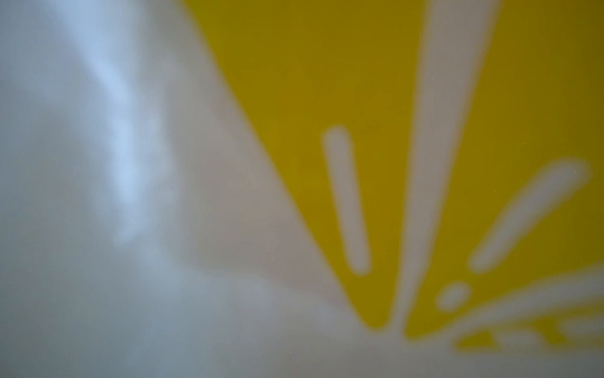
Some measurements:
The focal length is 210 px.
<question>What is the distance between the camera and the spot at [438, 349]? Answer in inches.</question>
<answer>2.8 inches, roughly.</answer>
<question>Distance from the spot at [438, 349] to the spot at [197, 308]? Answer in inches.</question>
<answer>Best guess: 3.5 inches.</answer>
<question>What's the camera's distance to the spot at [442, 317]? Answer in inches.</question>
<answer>Depth: 3.4 inches.</answer>
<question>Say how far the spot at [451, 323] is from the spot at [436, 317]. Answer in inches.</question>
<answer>0.2 inches or so.</answer>
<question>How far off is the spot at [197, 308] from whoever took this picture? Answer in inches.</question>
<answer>It's roughly 3.4 inches from the lens.</answer>
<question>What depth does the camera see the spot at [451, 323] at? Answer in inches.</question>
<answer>Around 3.3 inches.</answer>
